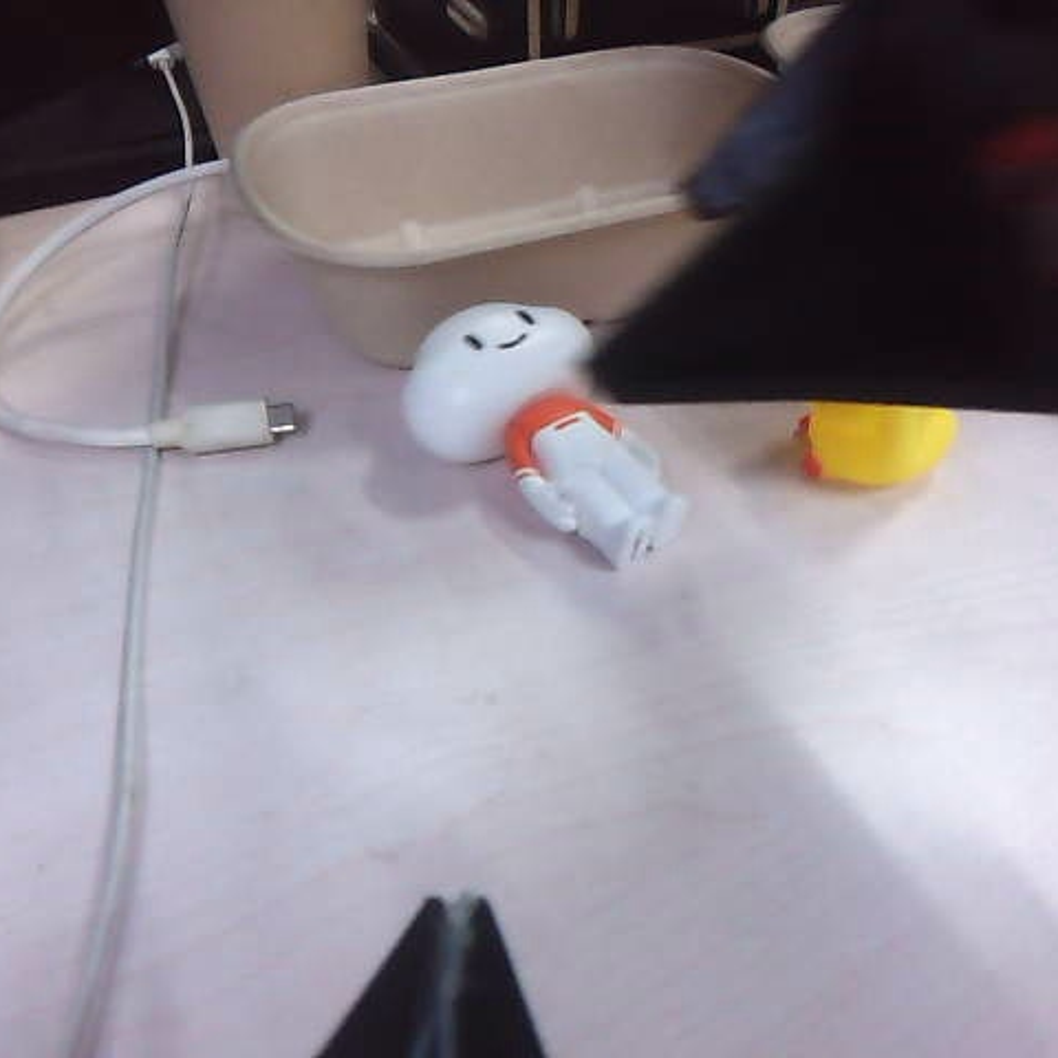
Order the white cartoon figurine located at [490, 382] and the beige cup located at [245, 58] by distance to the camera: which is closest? white cartoon figurine
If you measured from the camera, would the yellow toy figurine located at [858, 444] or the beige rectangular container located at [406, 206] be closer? yellow toy figurine
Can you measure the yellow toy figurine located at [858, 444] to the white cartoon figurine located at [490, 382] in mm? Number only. 94
